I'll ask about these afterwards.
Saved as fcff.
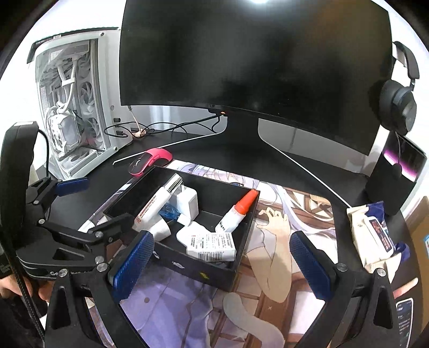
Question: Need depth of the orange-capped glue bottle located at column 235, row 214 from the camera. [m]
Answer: Its depth is about 0.212 metres.

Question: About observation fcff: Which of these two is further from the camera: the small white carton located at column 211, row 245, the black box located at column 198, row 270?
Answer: The small white carton is the more distant one.

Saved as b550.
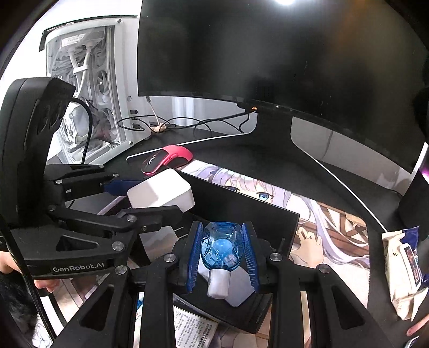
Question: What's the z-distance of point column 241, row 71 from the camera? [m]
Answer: About 0.210 metres.

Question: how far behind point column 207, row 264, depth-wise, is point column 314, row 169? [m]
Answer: Close to 0.236 metres.

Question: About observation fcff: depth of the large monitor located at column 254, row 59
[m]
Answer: 0.212 metres.

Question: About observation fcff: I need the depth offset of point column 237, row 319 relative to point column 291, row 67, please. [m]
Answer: Just about -0.055 metres.

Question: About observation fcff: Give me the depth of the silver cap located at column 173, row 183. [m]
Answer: Depth: 0.209 metres.

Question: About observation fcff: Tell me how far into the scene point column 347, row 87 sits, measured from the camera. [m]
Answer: Estimated at 0.178 metres.

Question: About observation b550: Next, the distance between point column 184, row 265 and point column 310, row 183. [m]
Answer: ~0.309 metres

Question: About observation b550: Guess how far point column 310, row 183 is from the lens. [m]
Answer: It's about 0.305 metres away.

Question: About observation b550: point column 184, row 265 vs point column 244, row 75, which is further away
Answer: Point column 244, row 75, by depth.

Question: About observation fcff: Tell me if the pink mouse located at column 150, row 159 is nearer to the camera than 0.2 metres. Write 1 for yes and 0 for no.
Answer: 0

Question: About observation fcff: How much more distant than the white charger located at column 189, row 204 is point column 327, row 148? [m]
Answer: Close to 0.205 metres.

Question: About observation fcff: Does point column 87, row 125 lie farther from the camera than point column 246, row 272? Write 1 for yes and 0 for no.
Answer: 1

